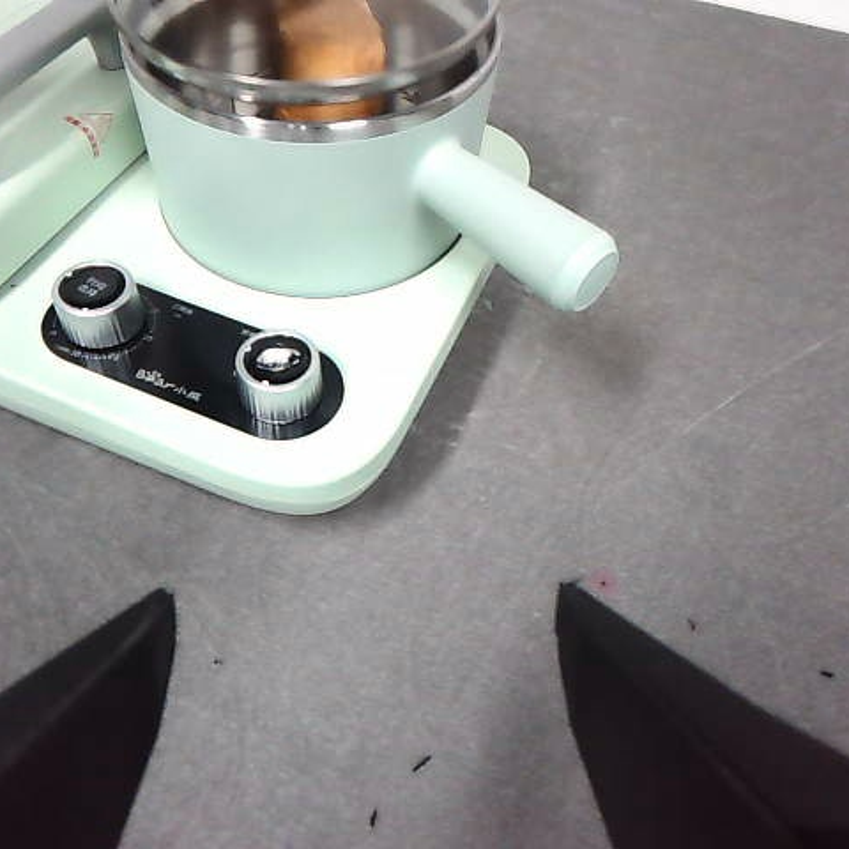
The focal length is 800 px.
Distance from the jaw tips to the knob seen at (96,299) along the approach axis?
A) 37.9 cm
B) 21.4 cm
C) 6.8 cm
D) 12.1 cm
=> B) 21.4 cm
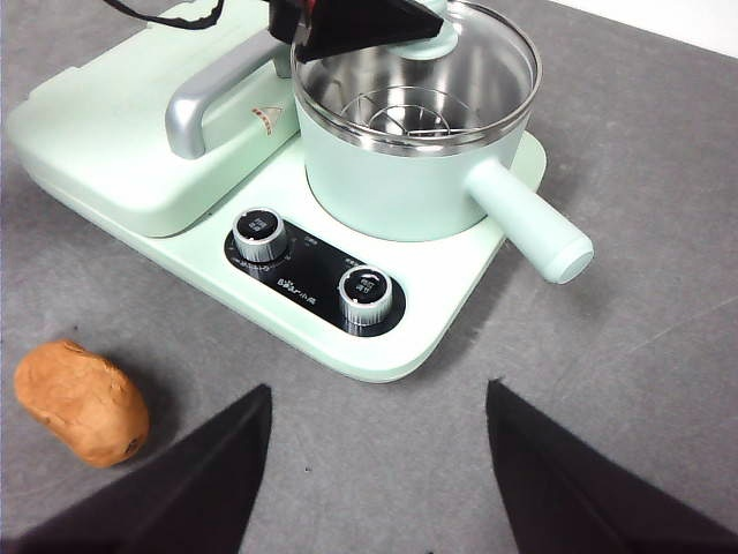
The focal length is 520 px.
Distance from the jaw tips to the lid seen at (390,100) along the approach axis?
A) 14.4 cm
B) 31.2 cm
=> B) 31.2 cm
